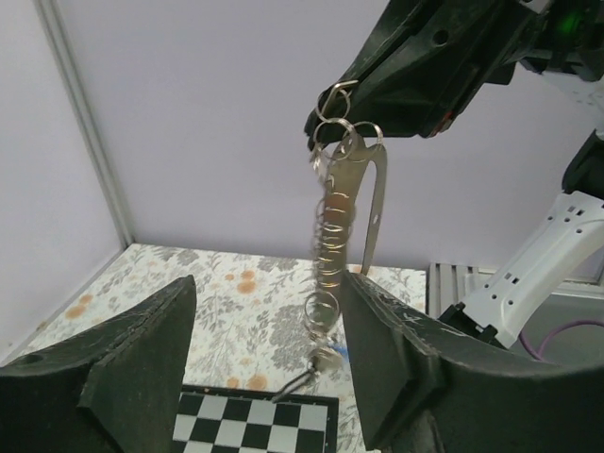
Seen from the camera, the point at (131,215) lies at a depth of 981 mm.
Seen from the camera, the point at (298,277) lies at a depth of 838 mm.
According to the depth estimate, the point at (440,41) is 218 mm from the camera.
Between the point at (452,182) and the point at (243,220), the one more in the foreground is the point at (452,182).
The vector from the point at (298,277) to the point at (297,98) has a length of 352 mm.
